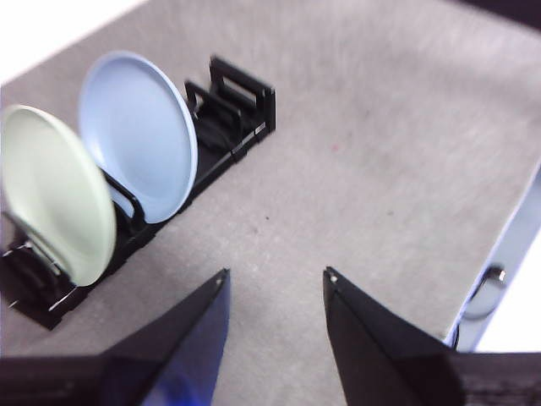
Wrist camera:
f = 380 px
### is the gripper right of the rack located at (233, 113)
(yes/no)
yes

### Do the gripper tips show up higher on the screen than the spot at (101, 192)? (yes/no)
No.

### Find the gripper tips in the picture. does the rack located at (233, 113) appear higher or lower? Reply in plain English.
In the picture, the rack located at (233, 113) appears higher than the gripper tips.

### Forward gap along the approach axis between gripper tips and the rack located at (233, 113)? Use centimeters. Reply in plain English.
The rack located at (233, 113) lies ahead of the gripper tips, along the gripper axis, by 42.2 cm.

